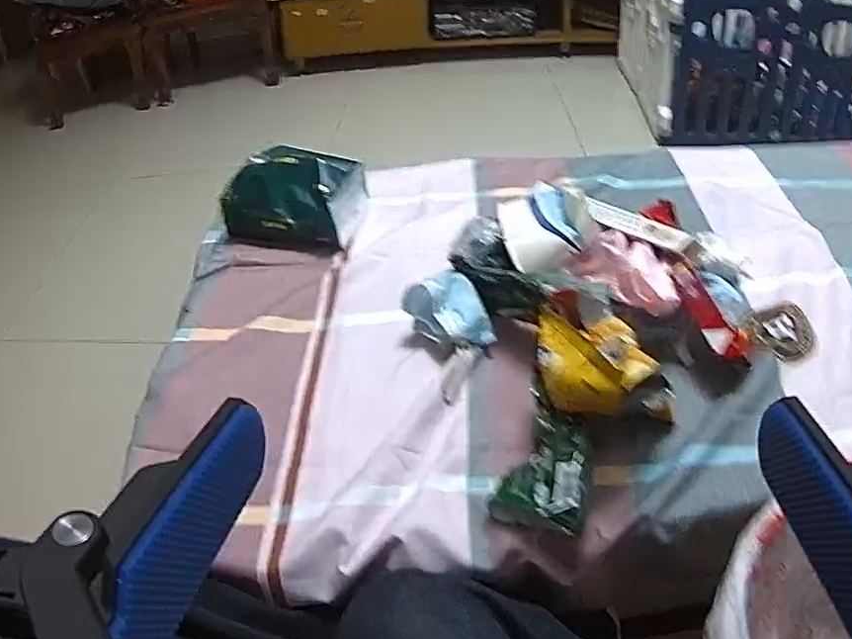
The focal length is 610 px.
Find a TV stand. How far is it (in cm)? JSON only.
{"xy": [436, 4], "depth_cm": 239.2}
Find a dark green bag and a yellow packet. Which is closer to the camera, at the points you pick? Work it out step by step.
Dark green bag: at (293, 197), depth ≈ 64.3 cm
Yellow packet: at (599, 365), depth ≈ 40.8 cm
Comparison: 40.8 < 64.3
Answer: yellow packet
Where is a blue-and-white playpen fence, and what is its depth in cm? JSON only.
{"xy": [831, 53], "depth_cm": 168.8}
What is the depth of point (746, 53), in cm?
169.9
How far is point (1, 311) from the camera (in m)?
1.279
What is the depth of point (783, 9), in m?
1.609
